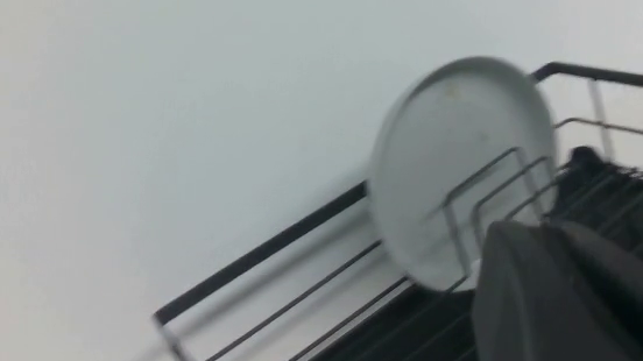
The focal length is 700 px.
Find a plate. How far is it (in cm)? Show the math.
Pixel: (458, 148)
Opposite edges: (384, 244), (531, 76)
Size in the image = √((531 - 384)² + (244 - 76)²) = 223 px
True size ≈ 17.5 cm
Distance = focal length × true size / size in the image = 700 × 17.5 / 223 = 54.9 cm
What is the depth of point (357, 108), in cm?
61.5
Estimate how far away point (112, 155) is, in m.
0.523
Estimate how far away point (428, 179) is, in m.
0.547
